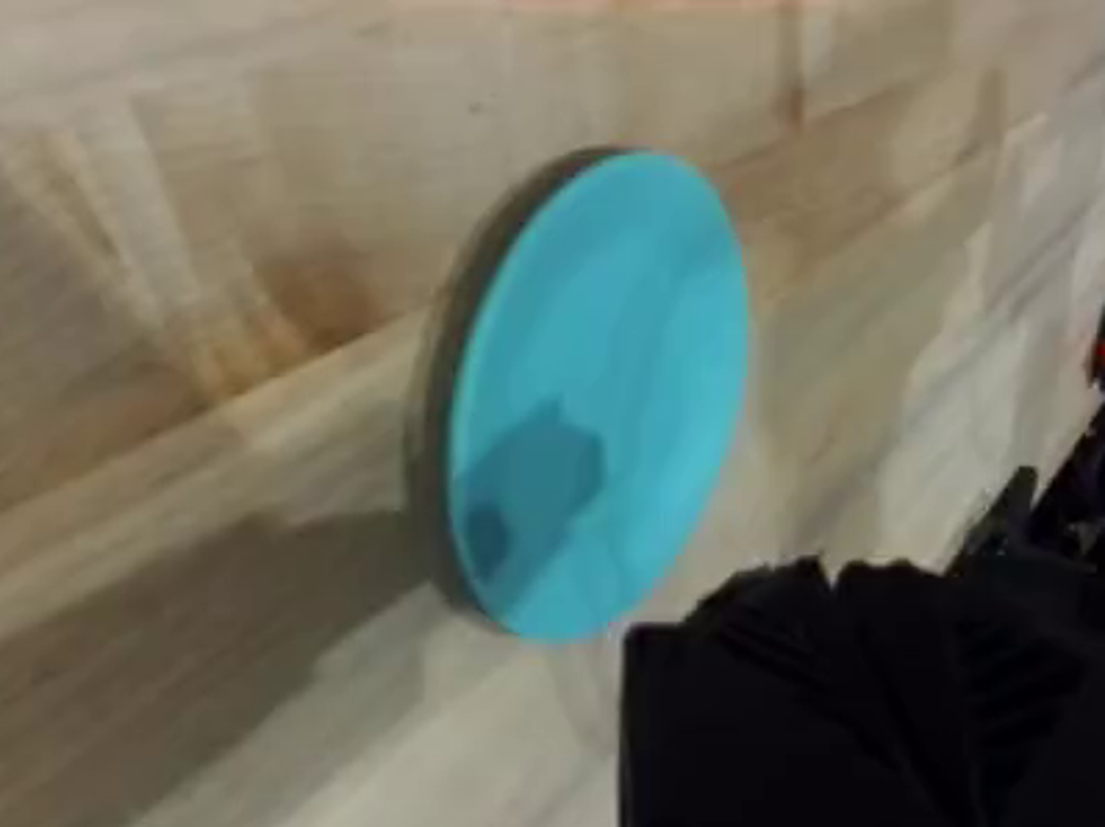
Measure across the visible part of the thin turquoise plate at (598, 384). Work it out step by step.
Physical size: about 11.2 cm
Edges: (537, 636), (657, 154)
Size in the image = sqrt((657 - 537)^2 + (636 - 154)^2) = 497 px
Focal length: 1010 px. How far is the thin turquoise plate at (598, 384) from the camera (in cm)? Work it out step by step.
Distance from the camera = focal length * physical size / size in the image = 1010 * 11.2 / 497 = 22.8 cm
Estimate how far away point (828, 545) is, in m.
0.41
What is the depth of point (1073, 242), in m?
0.60
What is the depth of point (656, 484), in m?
0.27
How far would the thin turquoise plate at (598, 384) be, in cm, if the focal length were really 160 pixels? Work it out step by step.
Distance from the camera = focal length * physical size / size in the image = 160 * 11.2 / 497 = 3.6 cm
